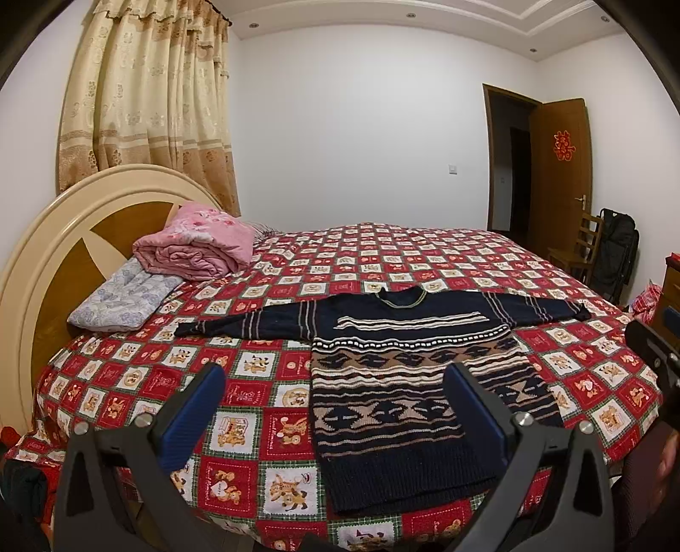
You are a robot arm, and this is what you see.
I want the one farther from the camera, the point at (545, 258) or the point at (174, 383). The point at (545, 258).
Next, the distance between the point at (545, 258) and the point at (447, 256). Around 1.973 meters.
How far away from the viewer does the point at (140, 292) sit? Around 0.758 meters.
How far away does the point at (472, 215) sit from the point where this was shot? Around 2.347 meters.
Find the distance between the point at (447, 256) and the camera. Around 1.055 meters.
Say whether the point at (299, 262) is located less than 1.4 meters from the camera that shot this. Yes.
how far away is the point at (190, 89) from the camera in this shot Around 1.082 meters.
